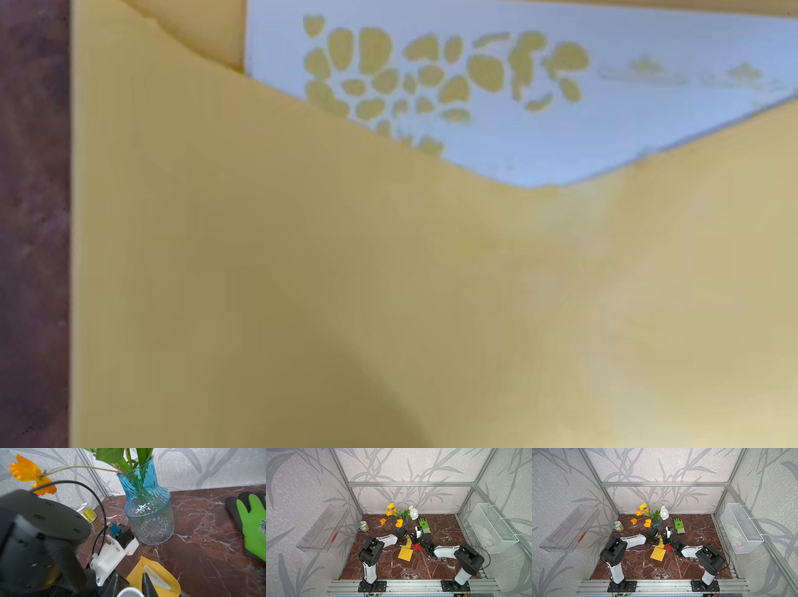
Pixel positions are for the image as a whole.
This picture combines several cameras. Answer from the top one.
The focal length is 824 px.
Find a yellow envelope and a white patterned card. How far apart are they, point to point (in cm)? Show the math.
Yellow envelope: pixel (504, 392), depth ≈ 10.1 cm
White patterned card: pixel (539, 87), depth ≈ 9.9 cm
Offset in the image plane ≈ 3.5 cm
Depth offset = 10.1 - 9.9 = 0.2 cm
Straight-line distance = sqrt(offset in the image plane^2 + depth offset^2) = sqrt(3.5^2 + 0.2^2) = 3.5 cm
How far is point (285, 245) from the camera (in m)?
0.096
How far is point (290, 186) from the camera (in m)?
0.096
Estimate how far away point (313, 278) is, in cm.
9.7
